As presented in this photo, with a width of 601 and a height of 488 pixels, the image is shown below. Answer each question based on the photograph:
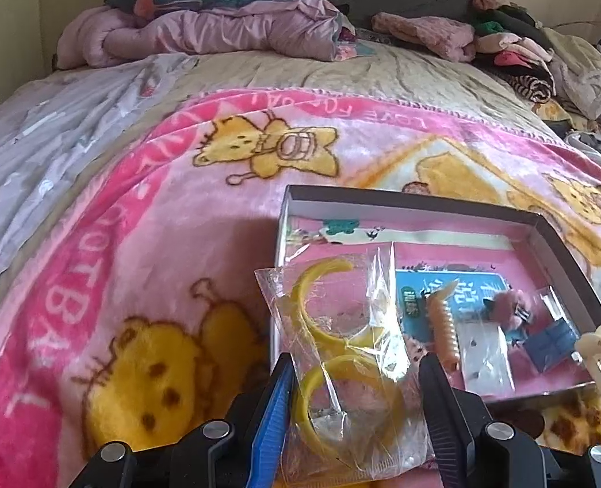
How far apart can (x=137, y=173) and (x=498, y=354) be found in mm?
455

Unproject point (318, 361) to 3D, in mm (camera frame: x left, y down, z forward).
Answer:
(-5, 38, 111)

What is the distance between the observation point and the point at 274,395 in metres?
0.093

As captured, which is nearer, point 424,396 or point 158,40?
point 424,396

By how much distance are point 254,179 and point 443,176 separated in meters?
0.264

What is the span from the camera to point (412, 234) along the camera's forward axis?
359 millimetres

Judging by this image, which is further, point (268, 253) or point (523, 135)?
point (523, 135)

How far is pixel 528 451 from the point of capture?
0.054m

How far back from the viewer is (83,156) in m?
0.488

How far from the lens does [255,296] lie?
11.22 inches

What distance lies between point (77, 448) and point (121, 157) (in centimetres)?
38.4

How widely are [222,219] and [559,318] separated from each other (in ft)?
1.080

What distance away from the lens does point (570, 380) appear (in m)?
0.224

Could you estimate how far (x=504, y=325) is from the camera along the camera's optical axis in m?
0.252

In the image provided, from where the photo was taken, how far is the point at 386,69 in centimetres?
104.5

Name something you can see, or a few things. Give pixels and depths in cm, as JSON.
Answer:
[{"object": "blue printed card", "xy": [415, 323], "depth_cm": 26.9}, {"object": "pink cartoon-bear blanket", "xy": [69, 315], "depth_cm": 26.5}]

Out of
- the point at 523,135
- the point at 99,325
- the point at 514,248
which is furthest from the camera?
the point at 523,135

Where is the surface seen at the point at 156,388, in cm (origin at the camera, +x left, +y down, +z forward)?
(10.5, 9.7, 21.9)
